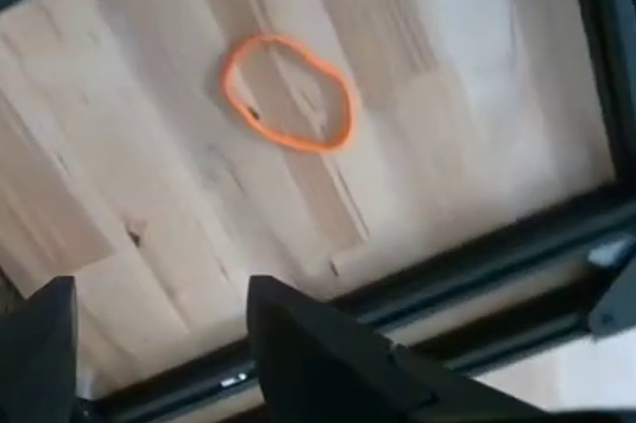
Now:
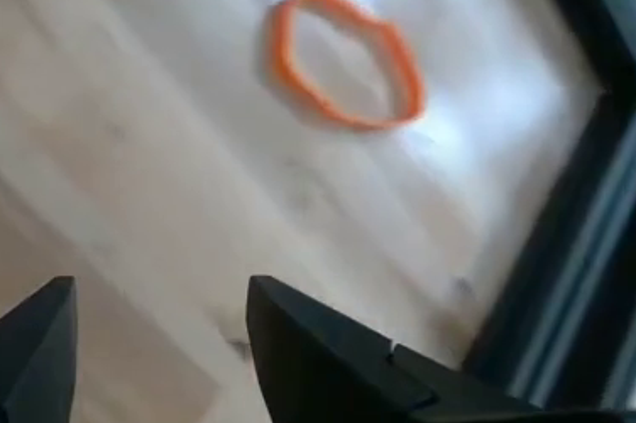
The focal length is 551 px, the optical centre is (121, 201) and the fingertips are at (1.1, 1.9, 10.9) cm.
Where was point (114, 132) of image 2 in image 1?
[84, 100]
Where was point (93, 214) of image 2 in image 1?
[61, 140]
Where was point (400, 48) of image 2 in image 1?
[350, 91]
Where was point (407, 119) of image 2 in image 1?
[330, 147]
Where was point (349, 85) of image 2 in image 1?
[285, 109]
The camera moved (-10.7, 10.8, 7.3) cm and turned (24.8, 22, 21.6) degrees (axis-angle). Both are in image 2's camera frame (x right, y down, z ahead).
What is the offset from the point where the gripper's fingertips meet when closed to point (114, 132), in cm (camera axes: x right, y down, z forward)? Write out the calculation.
In image 1: (84, 100)
Lens distortion: small
Without the rotation = (84, 100) rotated by (-24.8, -22, -21.6) degrees = (-140, 411)
Shift in y = 411 − 132 = 279 px
Pixels from centre = 411 − 201 = 210 px
Depth = (focal length × move down − pixels from centre × move ahead) / shift = (551 × 10.8 − 210 × 7.3) / 279 = (5950.8 − 1533) / 279 = 4417.8 / 279 = 15.8 cm
Right of the camera = (x − centre x) × depth / focal length = (114 − 121) × 15.8 / 551 = -0.2 cm
Down from the camera = (y − centre y) × depth / focal length = (132 − 201) × 15.8 / 551 = -2.0 cm
From the fingertips = (right, down, depth) − fingertips = (-0.2, -2.0, 15.8) − (1.1, 1.9, 10.9) = (-1.3, -3.9, 4.9) cm
Is that point where the fingertips would close? no
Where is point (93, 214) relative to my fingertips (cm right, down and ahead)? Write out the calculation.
In image 1: (61, 140)
Lens distortion: small
Without the rotation = (61, 140) rotated by (-24.8, -22, -21.6) degrees = (-156, 470)
Shift in y = 470 − 214 = 256 px
Pixels from centre = 470 − 201 = 269 px
Depth = (focal length × move down − pixels from centre × move ahead) / shift = (551 × 10.8 − 269 × 7.3) / 256 = (5950.8 − 1963.7) / 256 = 3987.1 / 256 = 15.6 cm
Right of the camera = (x − centre x) × depth / focal length = (93 − 121) × 15.6 / 551 = -0.8 cm
Down from the camera = (y − centre y) × depth / focal length = (214 − 201) × 15.6 / 551 = 0.4 cm
From the fingertips = (right, down, depth) − fingertips = (-0.8, 0.4, 15.6) − (1.1, 1.9, 10.9) = (-1.9, -1.5, 4.7) cm
Is that point where the fingertips would close? no
